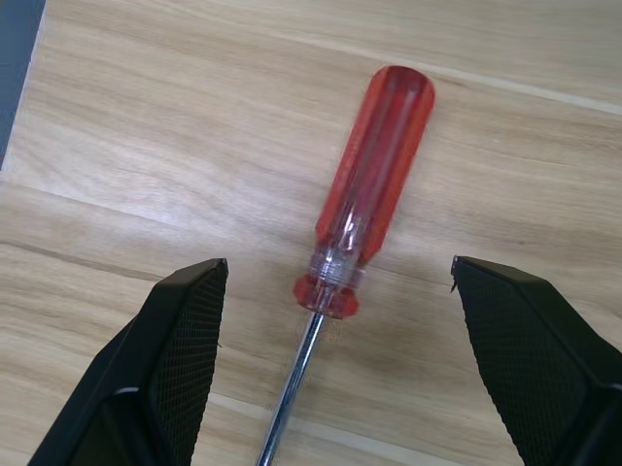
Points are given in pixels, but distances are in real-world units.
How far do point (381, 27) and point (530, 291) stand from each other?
0.115 meters

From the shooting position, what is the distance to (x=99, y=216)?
14.6 centimetres

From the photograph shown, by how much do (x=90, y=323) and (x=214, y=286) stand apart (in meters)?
0.081

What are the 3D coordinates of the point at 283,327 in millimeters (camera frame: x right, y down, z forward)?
(-10, 34, 140)

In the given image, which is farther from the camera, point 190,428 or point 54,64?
point 54,64

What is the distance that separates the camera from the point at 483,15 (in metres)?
0.145

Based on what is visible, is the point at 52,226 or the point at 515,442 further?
the point at 52,226

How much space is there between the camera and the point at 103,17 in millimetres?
147

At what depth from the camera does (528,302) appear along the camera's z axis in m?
0.071

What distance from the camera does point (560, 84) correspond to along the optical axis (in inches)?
5.55

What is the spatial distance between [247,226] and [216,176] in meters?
0.022

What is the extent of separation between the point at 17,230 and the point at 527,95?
0.200 metres

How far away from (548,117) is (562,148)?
1.2 centimetres

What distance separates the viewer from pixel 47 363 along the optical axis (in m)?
0.147

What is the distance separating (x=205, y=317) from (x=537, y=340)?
6.6 cm

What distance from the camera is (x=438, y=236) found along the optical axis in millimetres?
141

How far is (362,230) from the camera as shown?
12.6cm

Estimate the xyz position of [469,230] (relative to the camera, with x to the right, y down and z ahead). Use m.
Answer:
(0.058, -0.002, 0.140)

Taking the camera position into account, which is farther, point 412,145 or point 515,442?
point 412,145

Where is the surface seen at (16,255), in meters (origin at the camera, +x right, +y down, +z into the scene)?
(-0.113, 0.008, 0.146)

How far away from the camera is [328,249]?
0.128 metres
